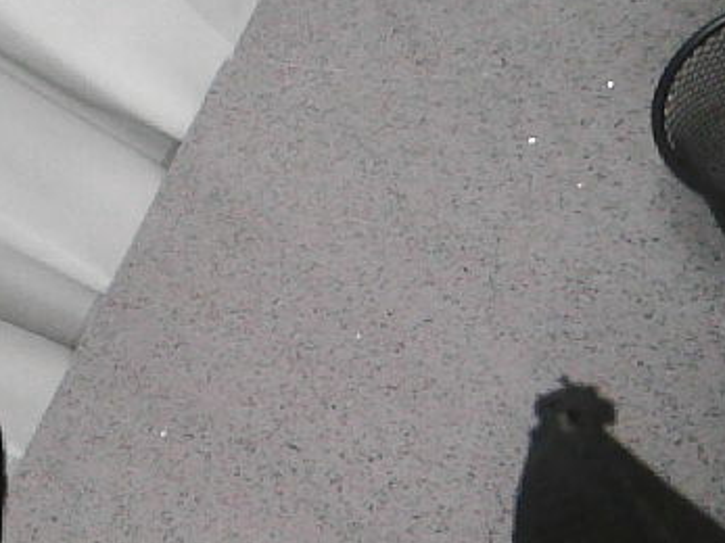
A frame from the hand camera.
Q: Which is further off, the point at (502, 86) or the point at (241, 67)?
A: The point at (241, 67).
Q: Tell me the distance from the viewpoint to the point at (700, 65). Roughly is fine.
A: 40 centimetres.
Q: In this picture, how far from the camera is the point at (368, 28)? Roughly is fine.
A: 63 centimetres.
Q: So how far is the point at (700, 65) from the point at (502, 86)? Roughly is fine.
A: 17 centimetres.
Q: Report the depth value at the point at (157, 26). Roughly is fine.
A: 63 centimetres.
